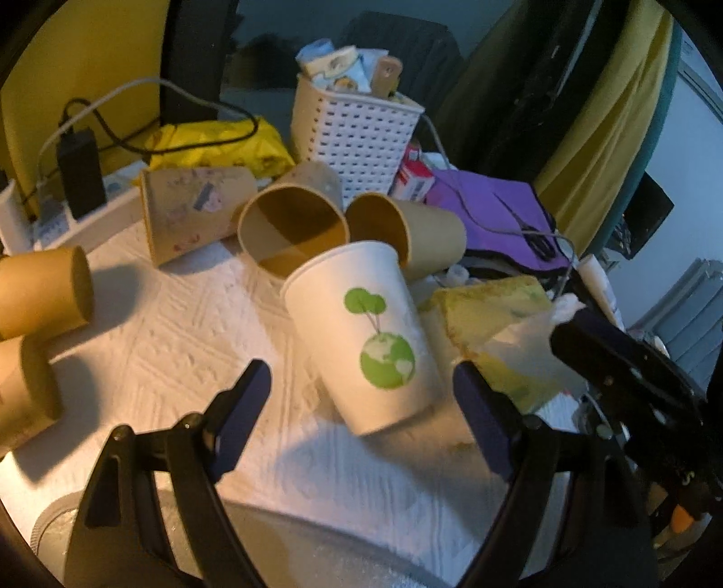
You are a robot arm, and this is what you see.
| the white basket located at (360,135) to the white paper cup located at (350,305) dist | 6.4 inches. |
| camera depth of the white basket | 8.2 inches. |
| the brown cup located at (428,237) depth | 6.8 inches. |
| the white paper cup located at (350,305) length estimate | 3.3 inches. |
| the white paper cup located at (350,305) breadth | 2.1 inches. |
